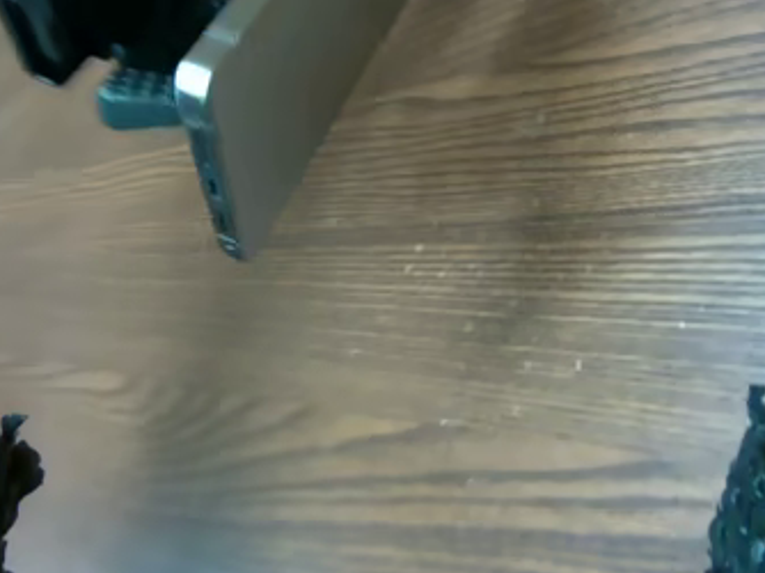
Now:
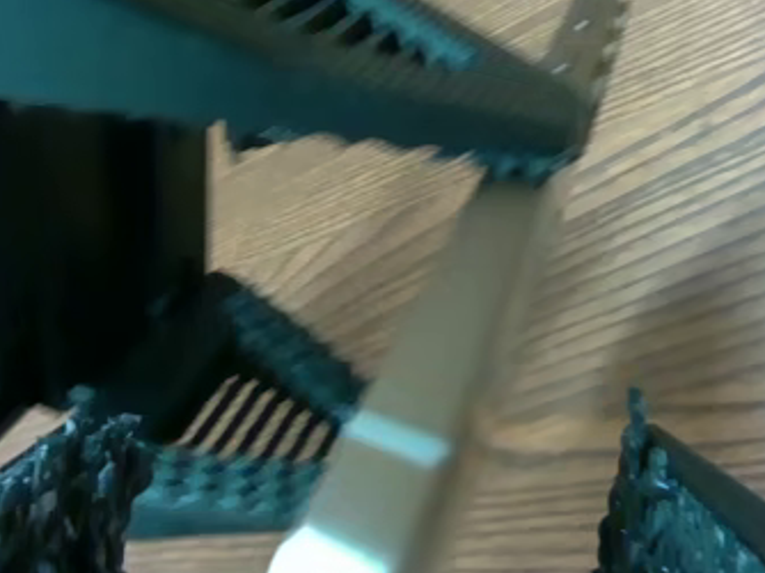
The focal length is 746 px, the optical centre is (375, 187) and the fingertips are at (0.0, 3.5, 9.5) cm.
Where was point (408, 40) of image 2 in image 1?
out of view
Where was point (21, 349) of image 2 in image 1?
[82, 29]
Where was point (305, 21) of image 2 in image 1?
out of view
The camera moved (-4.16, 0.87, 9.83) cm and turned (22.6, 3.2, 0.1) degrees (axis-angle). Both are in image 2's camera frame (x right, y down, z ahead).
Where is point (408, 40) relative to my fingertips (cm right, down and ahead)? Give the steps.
In image 1: out of view, so can't triangulate
Estimated depth ≈ 10.5 cm
Right of the camera = (x - centre x) * depth / focal length = (408 - 375) * 10.5 / 746 = 0.5 cm
Down from the camera = (y - centre y) * depth / focal length = (40 - 187) * 10.5 / 746 = -2.1 cm
Offset = (right, down, depth) - fingertips = (0.5, -2.1, 10.5) - (0.0, 3.5, 9.5) = (0.5, -5.6, 1.0) cm
Between the fingers? no
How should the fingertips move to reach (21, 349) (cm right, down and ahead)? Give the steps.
In image 1: (82, 29)
Lens distortion: too large to triangulate
Estimated depth ≈ 13.7 cm
Right of the camera = (x - centre x) * depth / focal length = (21 - 375) * 13.7 / 746 = -6.5 cm
Down from the camera = (y - centre y) * depth / focal length = (349 - 187) * 13.7 / 746 = 3.0 cm
Offset = (right, down, depth) - fingertips = (-6.5, 3.0, 13.7) - (0.0, 3.5, 9.5) = (-6.5, -0.5, 4.2) cm
Between the fingers? no
